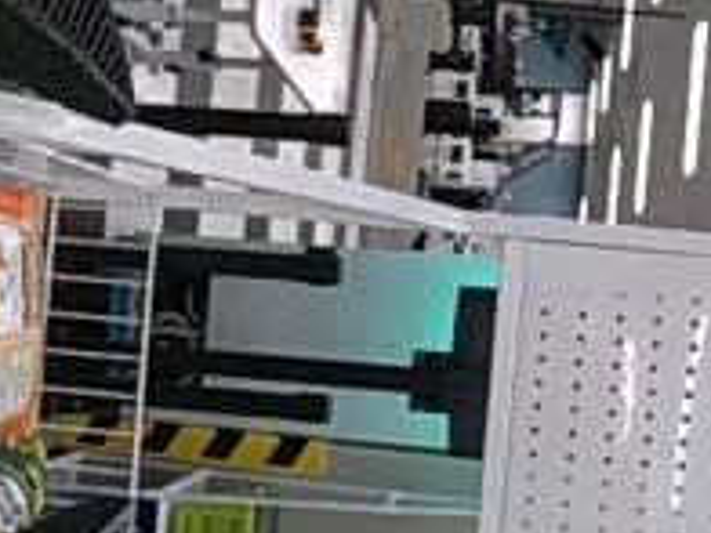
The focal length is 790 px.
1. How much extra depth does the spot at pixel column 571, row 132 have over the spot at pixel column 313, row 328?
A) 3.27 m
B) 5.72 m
B
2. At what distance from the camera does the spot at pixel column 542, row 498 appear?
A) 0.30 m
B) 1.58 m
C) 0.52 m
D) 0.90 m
C
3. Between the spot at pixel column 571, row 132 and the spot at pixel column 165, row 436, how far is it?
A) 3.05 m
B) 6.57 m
B
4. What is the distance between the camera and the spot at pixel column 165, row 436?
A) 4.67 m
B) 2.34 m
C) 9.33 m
B
